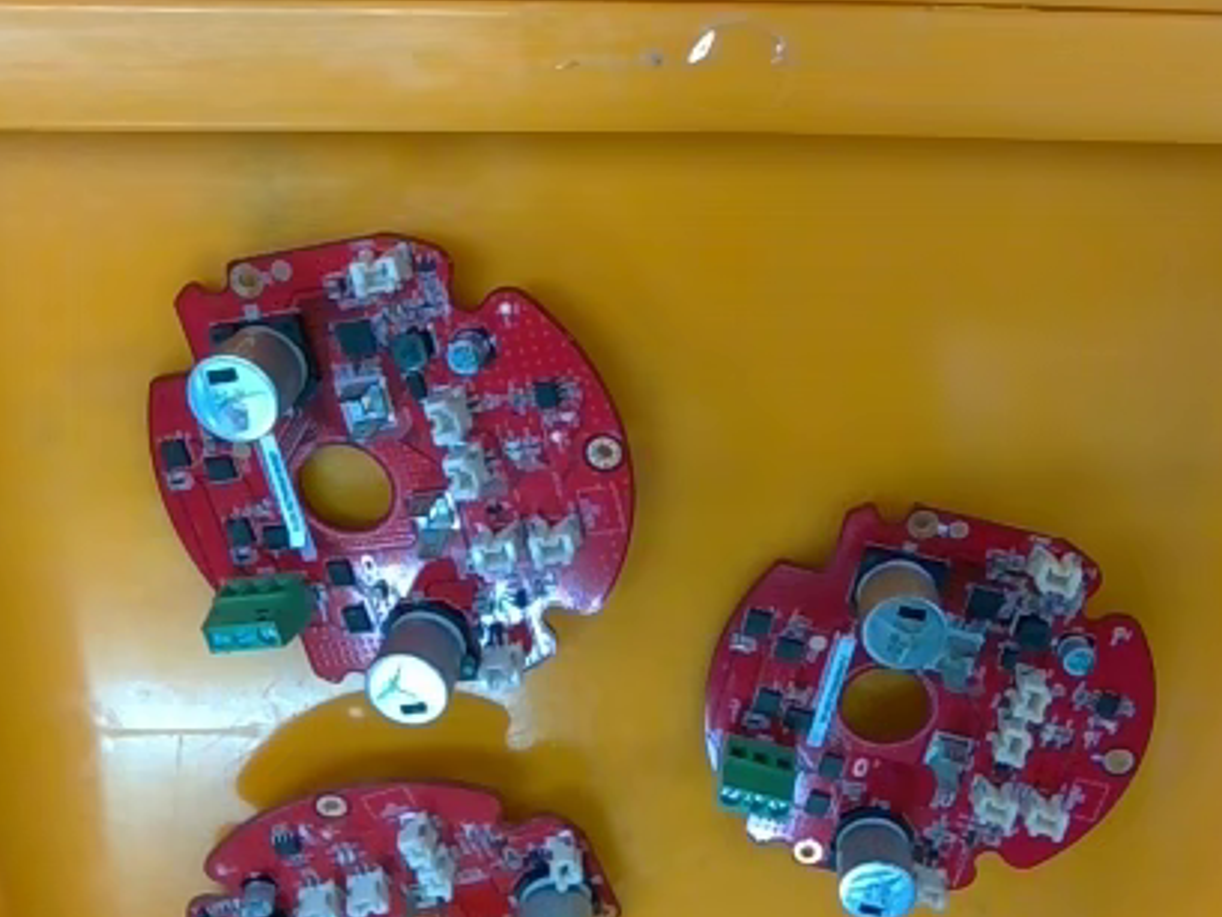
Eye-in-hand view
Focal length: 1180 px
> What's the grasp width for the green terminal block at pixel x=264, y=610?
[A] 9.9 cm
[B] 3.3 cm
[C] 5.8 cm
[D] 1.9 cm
[D]
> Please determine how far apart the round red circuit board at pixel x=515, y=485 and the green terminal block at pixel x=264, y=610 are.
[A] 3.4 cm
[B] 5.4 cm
[B]
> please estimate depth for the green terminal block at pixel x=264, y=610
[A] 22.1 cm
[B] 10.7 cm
[A]
